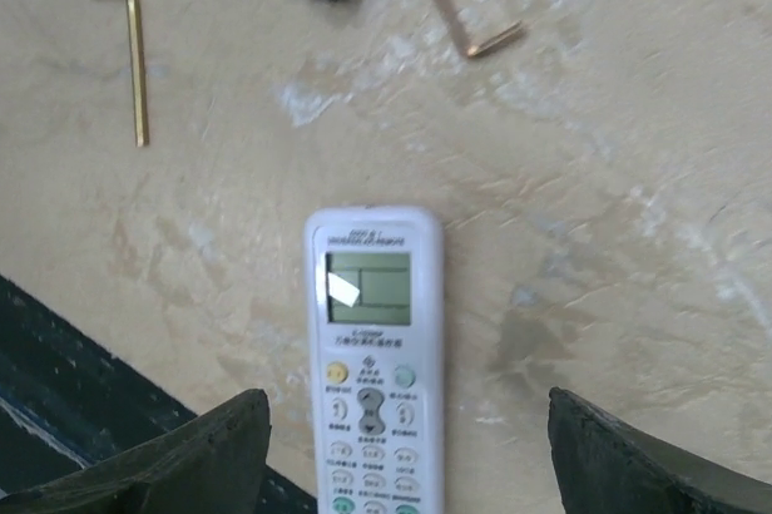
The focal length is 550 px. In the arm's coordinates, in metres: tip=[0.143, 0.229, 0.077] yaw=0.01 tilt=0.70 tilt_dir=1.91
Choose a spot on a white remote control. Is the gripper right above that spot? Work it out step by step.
White remote control: at (372, 245)
Spot straight below the gripper: (446, 359)
Gap right in the picture ≈ -0.025 m
Gap up in the picture ≈ 0.040 m
Picture right, in the arm's axes = (cos(yaw), sin(yaw)) = (cos(0.01), sin(0.01)) = (1.000, 0.010)
Picture up, in the arm's axes = (-sin(yaw), cos(yaw)) = (-0.010, 1.000)
Move = gap right × picture right + gap up × picture up = -0.025 × (1.000, 0.010) + 0.040 × (-0.010, 1.000) = (-0.025, 0.040) m
Goal = tip + move = (0.143, 0.229) + (-0.025, 0.040) = (0.118, 0.269) m
Length of the move = √((-0.025)² + 0.040²) = 0.047 m
Lined up (within 0.02 m)? 0.047 ≥ 0.02, so no
